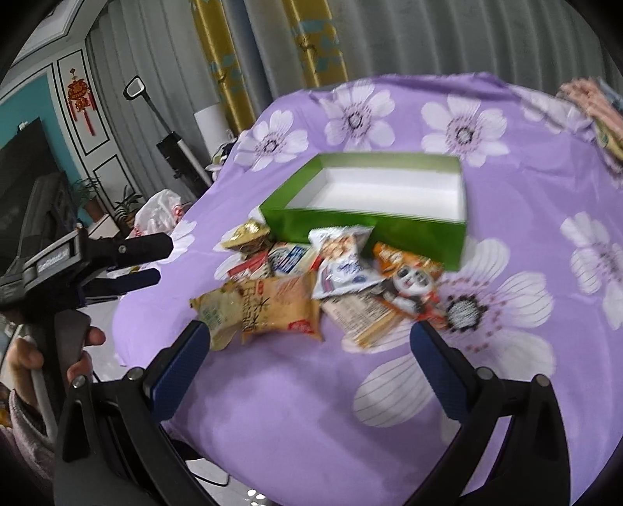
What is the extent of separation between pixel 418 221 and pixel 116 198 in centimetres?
252.2

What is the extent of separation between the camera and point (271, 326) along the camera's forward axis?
21.5 cm

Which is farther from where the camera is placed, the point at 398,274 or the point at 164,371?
the point at 398,274

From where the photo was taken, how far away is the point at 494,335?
6.56 inches

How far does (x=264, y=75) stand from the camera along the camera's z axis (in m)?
0.91

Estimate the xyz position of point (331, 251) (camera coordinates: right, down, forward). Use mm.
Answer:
(18, -3, 237)

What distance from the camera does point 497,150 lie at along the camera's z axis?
0.39 meters

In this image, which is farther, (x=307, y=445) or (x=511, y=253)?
(x=511, y=253)

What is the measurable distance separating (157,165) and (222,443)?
2.06 meters

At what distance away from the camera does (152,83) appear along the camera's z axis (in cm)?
105.8

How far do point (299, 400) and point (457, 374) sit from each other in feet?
0.51

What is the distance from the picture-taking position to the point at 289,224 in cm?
31.6

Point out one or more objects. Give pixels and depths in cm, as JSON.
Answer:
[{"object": "empty green box", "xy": [377, 223], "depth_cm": 24.8}, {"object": "panda packet", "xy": [409, 284], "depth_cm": 19.2}, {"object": "orange packet", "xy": [280, 308], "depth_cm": 22.4}, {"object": "white pouch", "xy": [343, 261], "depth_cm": 22.8}]

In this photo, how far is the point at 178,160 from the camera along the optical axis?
3.887ft

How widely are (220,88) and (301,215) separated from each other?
1.25 meters

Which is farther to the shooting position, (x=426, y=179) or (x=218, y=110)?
(x=218, y=110)

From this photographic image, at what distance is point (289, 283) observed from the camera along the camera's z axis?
240mm

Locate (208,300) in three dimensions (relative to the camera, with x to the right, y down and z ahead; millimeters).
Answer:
(-123, 54, 260)
